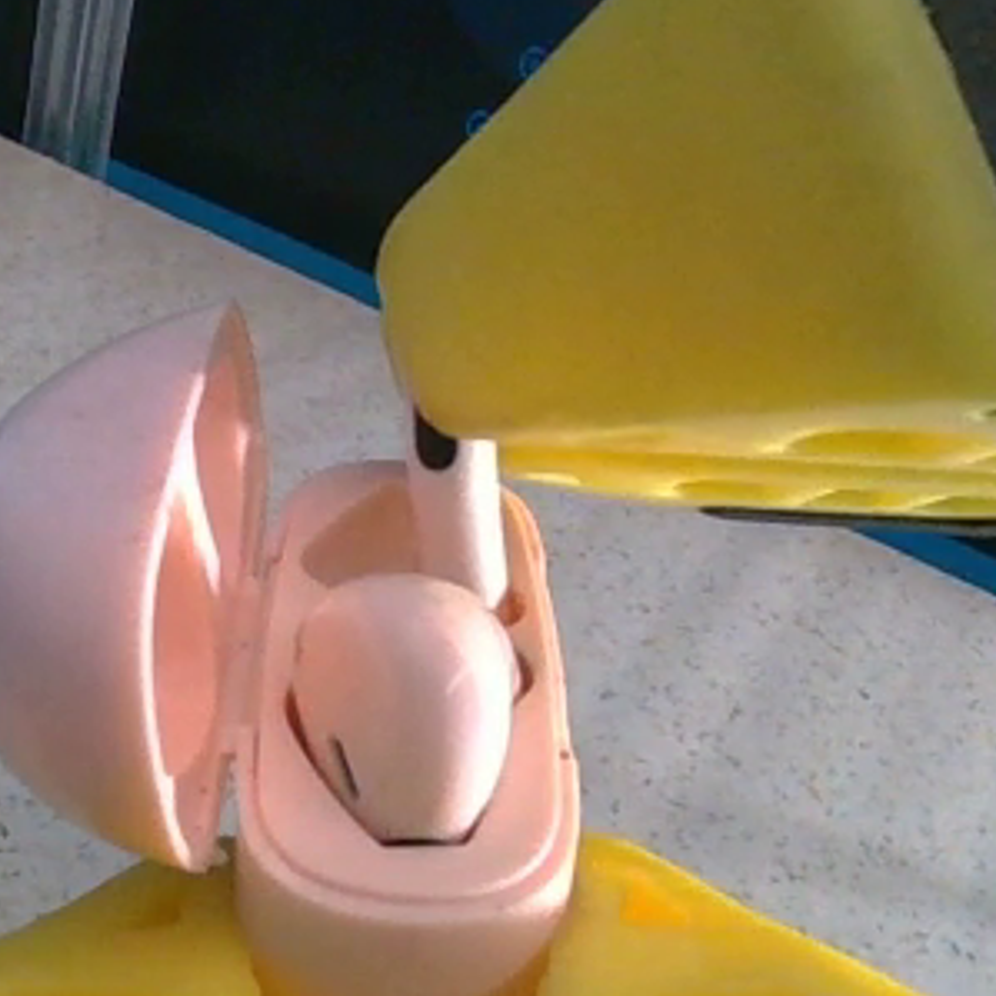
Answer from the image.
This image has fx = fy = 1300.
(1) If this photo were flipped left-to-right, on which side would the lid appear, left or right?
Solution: Right
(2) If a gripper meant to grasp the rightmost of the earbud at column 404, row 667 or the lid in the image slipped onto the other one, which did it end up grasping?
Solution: The lid
